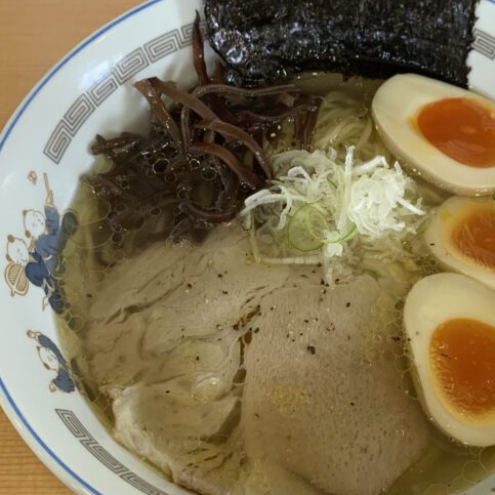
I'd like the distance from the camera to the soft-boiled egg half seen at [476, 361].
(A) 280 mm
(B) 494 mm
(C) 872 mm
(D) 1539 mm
(A) 280 mm
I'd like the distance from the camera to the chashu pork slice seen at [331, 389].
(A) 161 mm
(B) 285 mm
(B) 285 mm
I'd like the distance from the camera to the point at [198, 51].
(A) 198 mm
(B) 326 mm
(B) 326 mm
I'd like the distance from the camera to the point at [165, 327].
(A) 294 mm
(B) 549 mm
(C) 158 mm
(A) 294 mm
